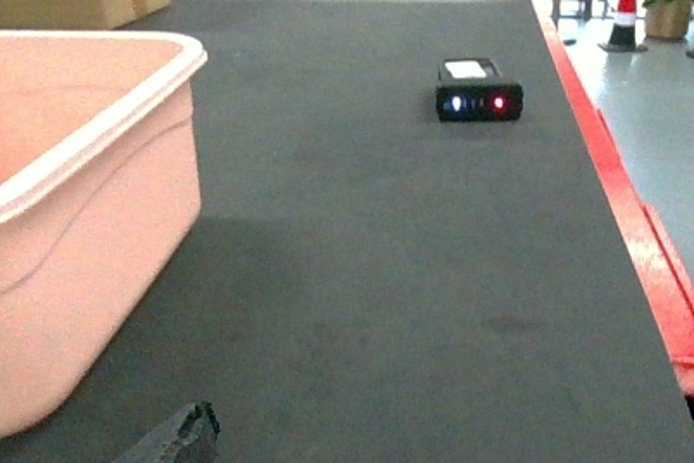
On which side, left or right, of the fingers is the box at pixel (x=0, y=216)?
left
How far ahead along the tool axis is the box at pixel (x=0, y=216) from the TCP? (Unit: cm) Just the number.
17.8
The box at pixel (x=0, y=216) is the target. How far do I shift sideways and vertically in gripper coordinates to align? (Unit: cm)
19.0 to the left, 5.5 down
